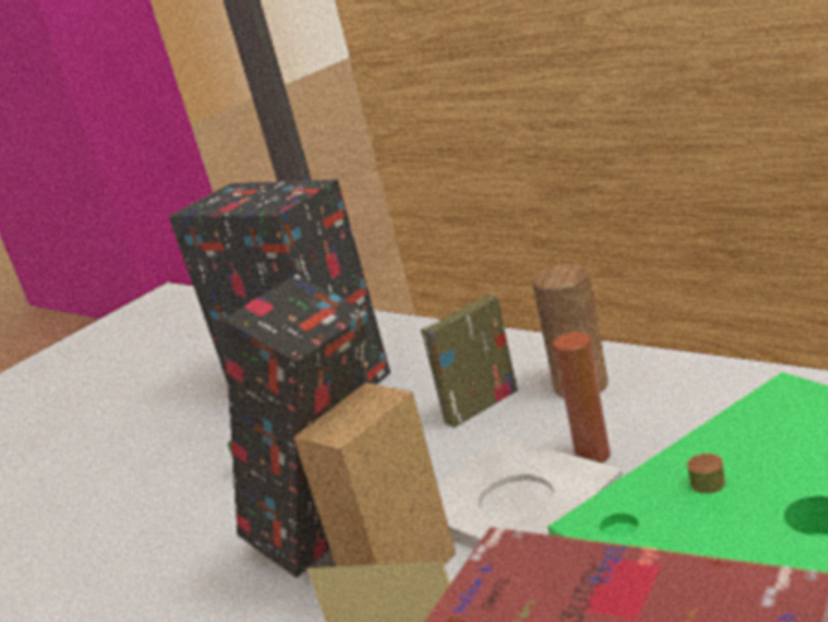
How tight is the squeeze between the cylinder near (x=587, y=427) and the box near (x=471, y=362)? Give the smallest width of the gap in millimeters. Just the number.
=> 84
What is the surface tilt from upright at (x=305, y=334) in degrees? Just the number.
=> 68
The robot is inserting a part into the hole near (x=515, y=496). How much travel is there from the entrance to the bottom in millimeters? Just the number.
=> 4
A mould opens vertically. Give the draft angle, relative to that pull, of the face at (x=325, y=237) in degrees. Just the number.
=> 0
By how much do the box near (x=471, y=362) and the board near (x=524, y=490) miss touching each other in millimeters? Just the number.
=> 43
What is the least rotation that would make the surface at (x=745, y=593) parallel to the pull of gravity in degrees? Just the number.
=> 90
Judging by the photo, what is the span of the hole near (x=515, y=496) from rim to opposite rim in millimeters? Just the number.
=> 40
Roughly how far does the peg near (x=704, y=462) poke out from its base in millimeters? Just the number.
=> 12
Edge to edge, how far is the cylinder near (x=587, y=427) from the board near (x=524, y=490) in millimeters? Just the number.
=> 4
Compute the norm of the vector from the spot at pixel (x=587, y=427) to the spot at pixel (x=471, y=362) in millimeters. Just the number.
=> 102
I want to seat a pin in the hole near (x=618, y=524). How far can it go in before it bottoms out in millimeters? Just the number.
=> 6
